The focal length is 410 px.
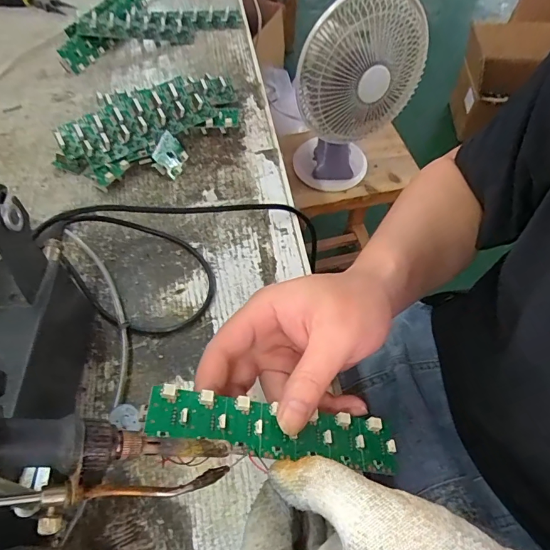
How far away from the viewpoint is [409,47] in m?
0.695

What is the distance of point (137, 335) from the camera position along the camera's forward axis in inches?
12.37

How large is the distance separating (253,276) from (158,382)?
117 millimetres

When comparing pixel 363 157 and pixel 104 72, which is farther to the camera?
pixel 363 157

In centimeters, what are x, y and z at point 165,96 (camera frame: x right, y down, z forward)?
(-10.8, -16.9, 42.9)

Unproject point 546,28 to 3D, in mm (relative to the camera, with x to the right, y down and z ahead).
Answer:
(890, -787, 1526)

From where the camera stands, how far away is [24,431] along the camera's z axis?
0.457 feet

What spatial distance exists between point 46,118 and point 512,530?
60.9cm

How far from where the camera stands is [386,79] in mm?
667

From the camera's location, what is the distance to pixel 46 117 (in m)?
0.473

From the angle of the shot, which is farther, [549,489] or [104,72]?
[104,72]

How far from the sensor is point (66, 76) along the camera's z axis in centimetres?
51.6

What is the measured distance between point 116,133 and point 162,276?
0.161m

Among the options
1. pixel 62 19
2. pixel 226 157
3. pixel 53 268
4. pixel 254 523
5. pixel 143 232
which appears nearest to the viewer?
pixel 254 523

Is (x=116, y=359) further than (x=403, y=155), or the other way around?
(x=403, y=155)

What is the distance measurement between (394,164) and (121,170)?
647mm

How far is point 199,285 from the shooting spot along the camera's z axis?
0.344 metres

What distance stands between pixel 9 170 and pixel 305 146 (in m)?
0.597

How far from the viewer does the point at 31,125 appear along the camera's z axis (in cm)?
46.5

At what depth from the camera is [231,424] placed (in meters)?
0.204

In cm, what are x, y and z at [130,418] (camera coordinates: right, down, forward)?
(-9.7, 9.7, 25.8)

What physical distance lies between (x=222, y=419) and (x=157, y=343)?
0.129 meters

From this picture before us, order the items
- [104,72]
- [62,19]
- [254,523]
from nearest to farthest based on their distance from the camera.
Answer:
[254,523] < [104,72] < [62,19]
